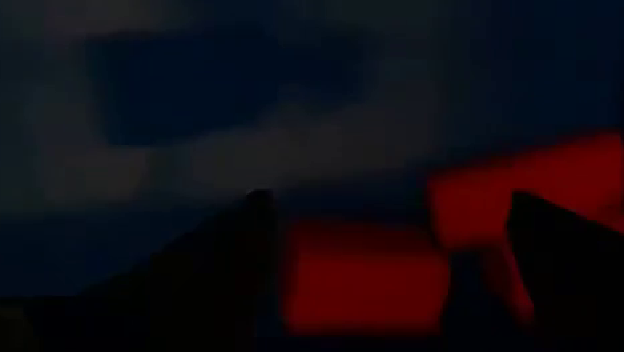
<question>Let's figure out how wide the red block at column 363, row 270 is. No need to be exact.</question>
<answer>About 0.04 meters.</answer>
